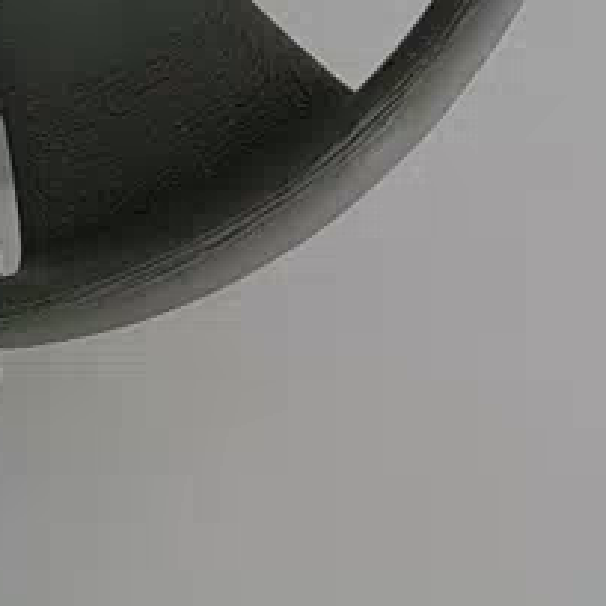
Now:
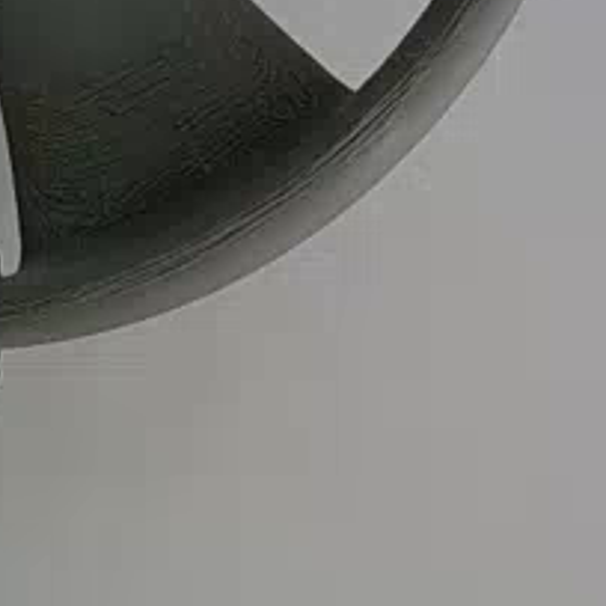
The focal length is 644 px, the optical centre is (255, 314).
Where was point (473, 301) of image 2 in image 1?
[387, 368]
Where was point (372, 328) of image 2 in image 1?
[308, 388]
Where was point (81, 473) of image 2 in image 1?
[74, 500]
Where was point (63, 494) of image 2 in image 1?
[59, 517]
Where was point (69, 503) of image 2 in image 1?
[64, 524]
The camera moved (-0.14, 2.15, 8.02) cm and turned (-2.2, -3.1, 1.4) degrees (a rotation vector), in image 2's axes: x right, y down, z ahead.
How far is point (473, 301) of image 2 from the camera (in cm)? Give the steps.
In image 1: (387, 368)
Lens distortion: small
With the camera's turn undone = (387, 368) rotated by (2.2, 3.1, -1.4) degrees = (424, 340)
Parallax in x = 424 − 473 = -49 px
Pixels from centre = 424 − 255 = 169 px
Depth = (focal length × move right − pixels from centre × move ahead) / parallax = (644 × (-0.14) − 169 × 8.02) / (-49) = (-90.16 − 1355.38) / (-49) = -1445.54 / (-49) = 29.5 cm
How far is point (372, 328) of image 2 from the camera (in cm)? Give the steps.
In image 1: (308, 388)
Lens distortion: small
With the camera's turn undone = (308, 388) rotated by (2.2, 3.1, -1.4) degrees = (345, 362)
Parallax in y = 362 − 328 = 34 px
Pixels from centre = 362 − 314 = 48 px
Depth = (focal length × move down − pixels from centre × move ahead) / parallax = (644 × 2.15 − 48 × 8.02) / 34 = (1384.6 − 384.96) / 34 = 999.64 / 34 = 29.4 cm
